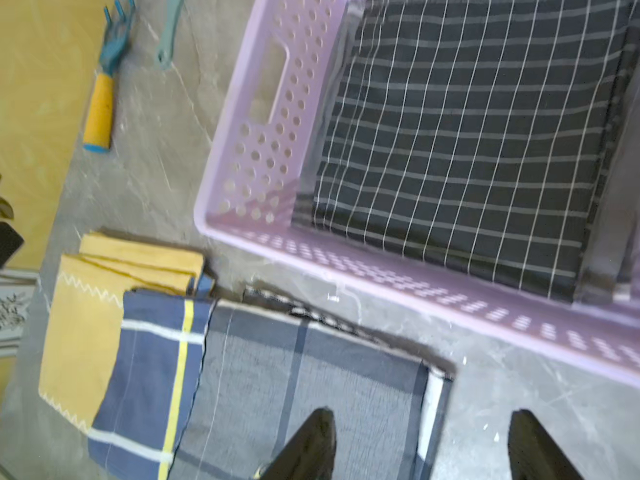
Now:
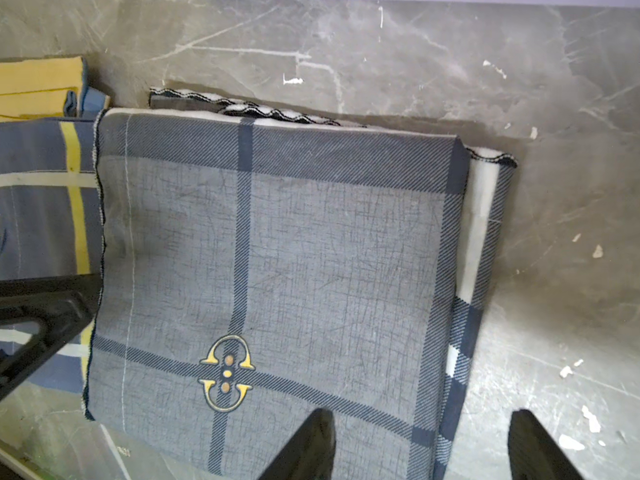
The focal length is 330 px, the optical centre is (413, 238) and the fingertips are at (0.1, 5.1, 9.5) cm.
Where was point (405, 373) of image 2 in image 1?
out of view
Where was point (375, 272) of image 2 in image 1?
[370, 431]
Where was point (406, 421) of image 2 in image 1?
out of view
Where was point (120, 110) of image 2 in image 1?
[227, 303]
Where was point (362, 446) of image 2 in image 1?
out of view
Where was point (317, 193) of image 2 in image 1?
[340, 376]
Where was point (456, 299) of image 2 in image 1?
[416, 455]
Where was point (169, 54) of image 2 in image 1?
[258, 263]
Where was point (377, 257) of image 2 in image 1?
[372, 422]
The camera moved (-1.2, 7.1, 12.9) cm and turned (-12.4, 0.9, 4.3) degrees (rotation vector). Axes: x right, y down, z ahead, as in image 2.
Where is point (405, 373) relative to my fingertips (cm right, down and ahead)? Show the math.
Match in image 1: out of view, so can't triangulate
Estimated depth ≈ 15.9 cm
Right of the camera ≈ -0.4 cm
Down from the camera ≈ 6.1 cm
Offset = (right, down, depth) - fingertips = (-0.4, 6.1, 15.9) - (0.1, 5.1, 9.5) = (-0.5, 1.0, 6.4) cm
Would the fingertips close on that exact spot? no
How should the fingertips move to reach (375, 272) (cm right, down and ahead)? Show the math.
Match in image 1: (370, 431)
Lens distortion: small, but non-square pixels can throw off triangulation
Estimated depth ≈ 15.3 cm
Right of the camera = (x - centre x) · depth / focal length = (375 - 413) · 15.3 / 330 = -1.8 cm
Down from the camera = (y - centre y) · depth / focal length = (272 - 238) · 15.3 / 330 = 1.6 cm
Offset = (right, down, depth) - fingertips = (-1.8, 1.6, 15.3) - (0.1, 5.1, 9.5) = (-1.9, -3.5, 5.8) cm
Would the fingertips close on that exact spot? no
